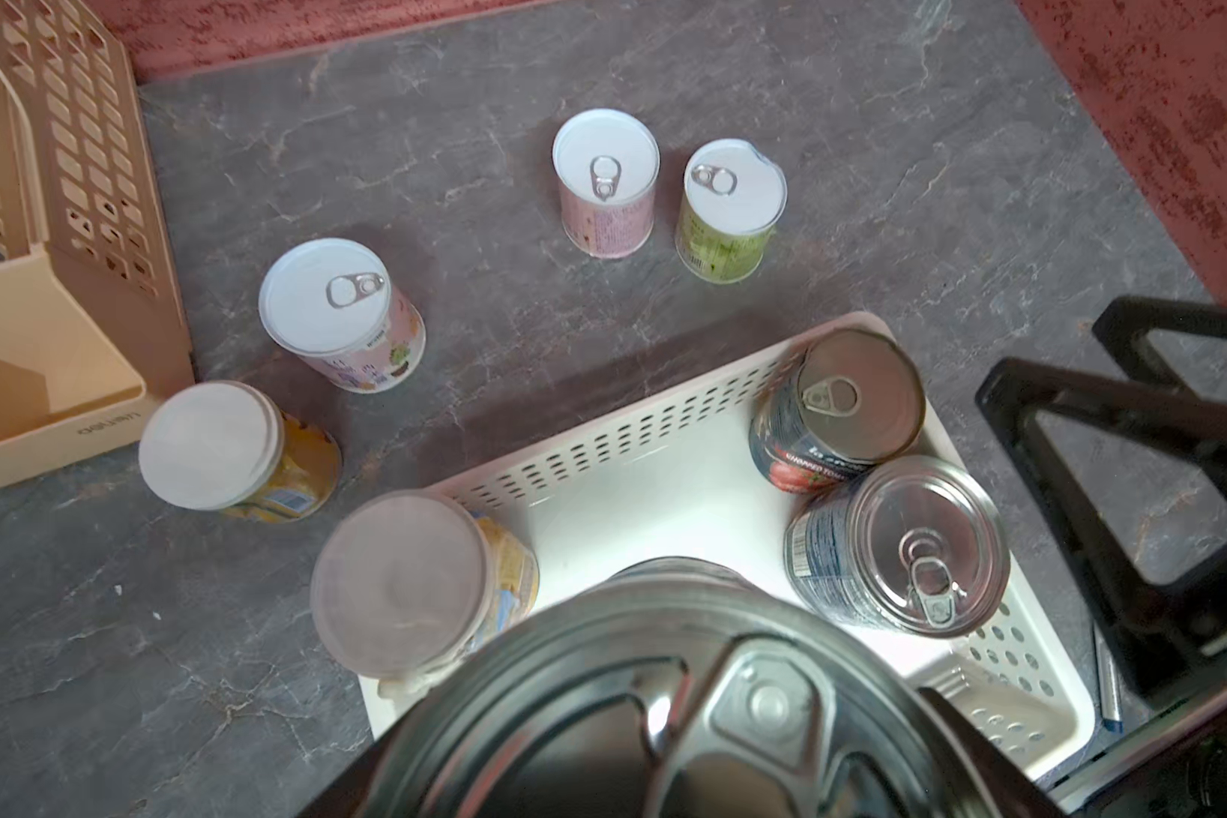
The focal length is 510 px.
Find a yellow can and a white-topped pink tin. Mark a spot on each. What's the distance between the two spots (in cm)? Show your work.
Yellow can: at (420, 584), depth ≈ 19.7 cm
White-topped pink tin: at (334, 310), depth ≈ 31.0 cm
Offset in the image plane ≈ 16.6 cm
Depth offset = 31.0 − 19.7 = 11.3 cm
Straight-line distance = √(offset in the image plane² + depth offset²) = √(16.6² + 11.3²) = 20.1 cm
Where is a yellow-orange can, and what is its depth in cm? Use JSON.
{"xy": [225, 450], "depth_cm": 26.8}
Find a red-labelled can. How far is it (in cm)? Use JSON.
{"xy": [840, 411], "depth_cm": 27.4}
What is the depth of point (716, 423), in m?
0.374
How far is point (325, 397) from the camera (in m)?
0.355
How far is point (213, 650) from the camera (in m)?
0.308
